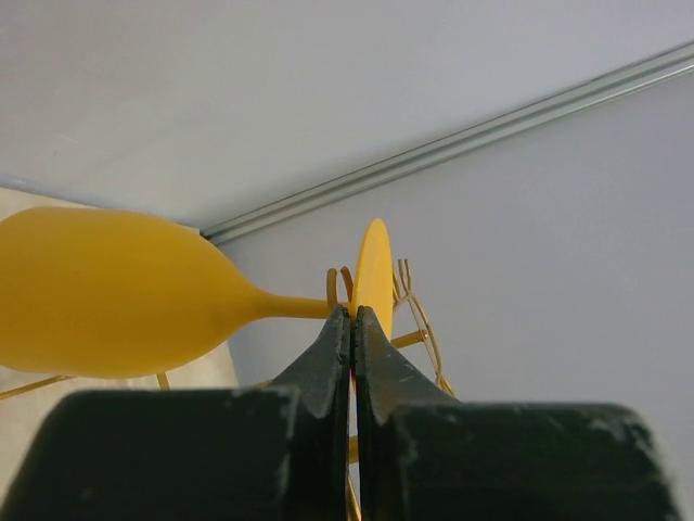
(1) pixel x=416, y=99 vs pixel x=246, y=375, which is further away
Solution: pixel x=246, y=375
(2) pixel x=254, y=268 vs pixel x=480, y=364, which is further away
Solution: pixel x=254, y=268
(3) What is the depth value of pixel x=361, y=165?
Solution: 682mm
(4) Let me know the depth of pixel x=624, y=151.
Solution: 602mm
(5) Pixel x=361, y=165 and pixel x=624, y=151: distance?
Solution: 384mm
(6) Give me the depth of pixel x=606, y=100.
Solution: 614mm
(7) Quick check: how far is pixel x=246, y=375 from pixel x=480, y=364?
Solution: 376mm
